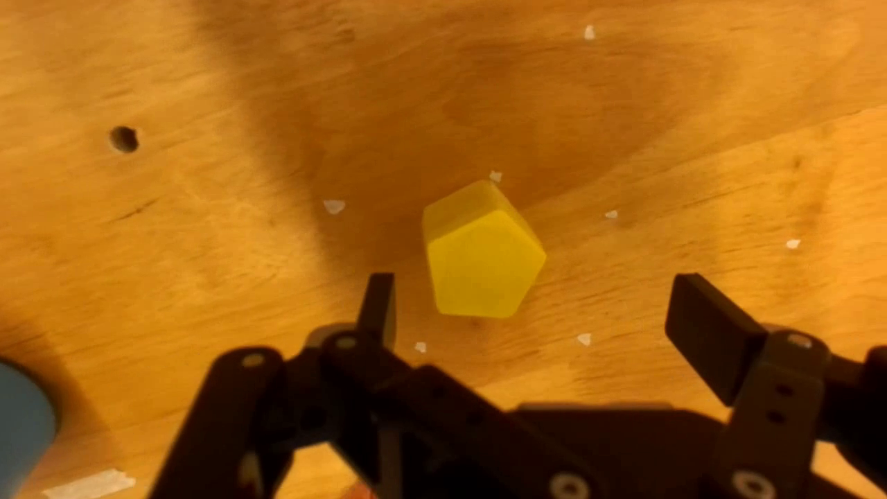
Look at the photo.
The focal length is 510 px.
the yellow block width estimate	38 mm
depth at the yellow block	172 mm
